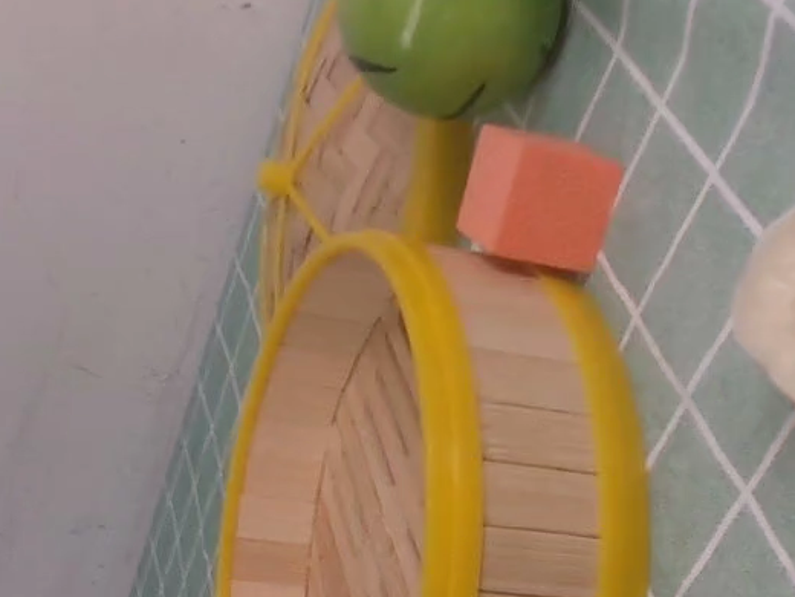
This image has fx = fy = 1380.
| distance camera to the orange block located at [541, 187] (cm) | 42.3 |
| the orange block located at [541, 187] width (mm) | 47 |
